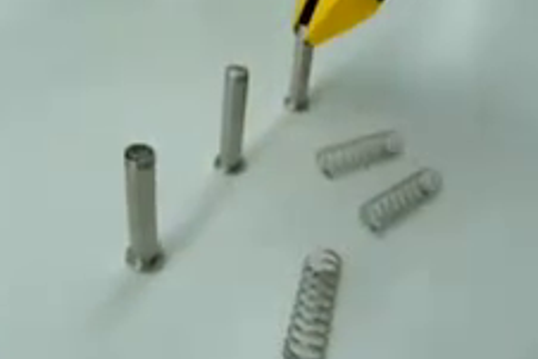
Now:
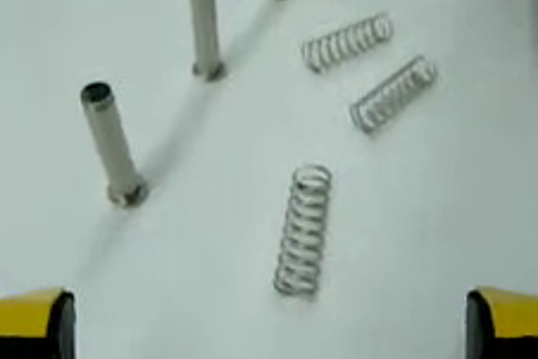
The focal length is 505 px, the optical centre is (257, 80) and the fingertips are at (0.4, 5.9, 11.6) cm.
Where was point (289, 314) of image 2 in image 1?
out of view
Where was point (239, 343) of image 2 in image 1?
out of view
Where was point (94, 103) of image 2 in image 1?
[134, 161]
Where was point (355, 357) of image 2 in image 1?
out of view
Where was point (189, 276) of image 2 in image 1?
[200, 339]
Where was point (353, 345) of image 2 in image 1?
out of view
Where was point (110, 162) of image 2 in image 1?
[136, 224]
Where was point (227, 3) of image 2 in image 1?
[254, 104]
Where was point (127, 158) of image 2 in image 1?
[153, 223]
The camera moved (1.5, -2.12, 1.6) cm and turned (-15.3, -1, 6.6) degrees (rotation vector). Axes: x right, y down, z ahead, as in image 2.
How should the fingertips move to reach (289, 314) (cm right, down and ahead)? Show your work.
In image 1: out of view, so can't triangulate
Estimated depth ≈ 16.3 cm
Right of the camera ≈ 1.1 cm
Down from the camera ≈ 8.2 cm
Offset = (right, down, depth) - fingertips = (1.1, 8.2, 16.3) - (0.4, 5.9, 11.6) = (0.7, 2.3, 4.7) cm
Between the fingers? no
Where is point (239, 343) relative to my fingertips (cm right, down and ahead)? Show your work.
In image 1: out of view, so can't triangulate
Estimated depth ≈ 15.5 cm
Right of the camera ≈ -0.6 cm
Down from the camera ≈ 9.0 cm
Offset = (right, down, depth) - fingertips = (-0.6, 9.0, 15.5) - (0.4, 5.9, 11.6) = (-1.0, 3.1, 3.9) cm
Between the fingers? no
